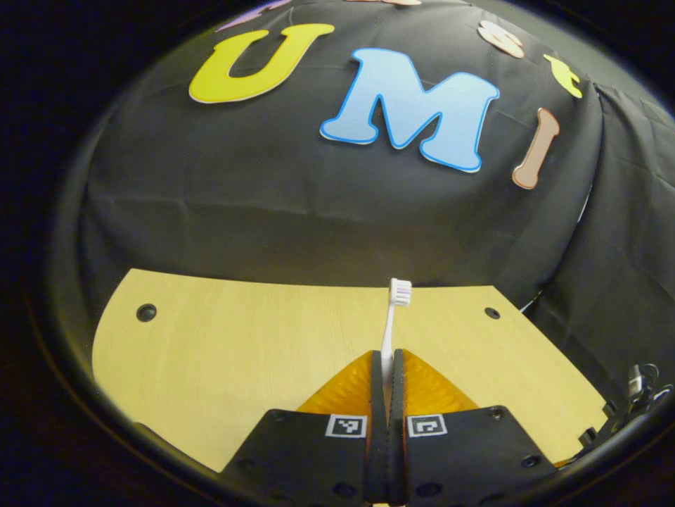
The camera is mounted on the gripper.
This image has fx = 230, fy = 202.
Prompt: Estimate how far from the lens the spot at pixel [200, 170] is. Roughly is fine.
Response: Approx. 41 cm.

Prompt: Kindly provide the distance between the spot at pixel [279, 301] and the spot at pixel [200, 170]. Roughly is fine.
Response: Approx. 40 cm.

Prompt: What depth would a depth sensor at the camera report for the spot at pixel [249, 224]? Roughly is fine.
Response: Approx. 48 cm.

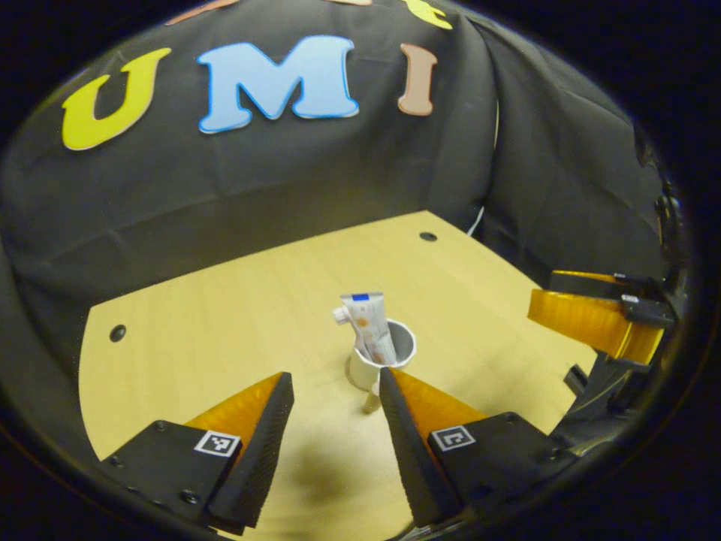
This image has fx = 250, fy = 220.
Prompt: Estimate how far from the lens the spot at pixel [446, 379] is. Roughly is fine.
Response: Approx. 34 cm.

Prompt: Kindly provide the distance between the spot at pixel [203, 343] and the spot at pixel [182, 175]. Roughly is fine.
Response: Approx. 38 cm.

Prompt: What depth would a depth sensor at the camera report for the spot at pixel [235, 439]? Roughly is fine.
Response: Approx. 6 cm.

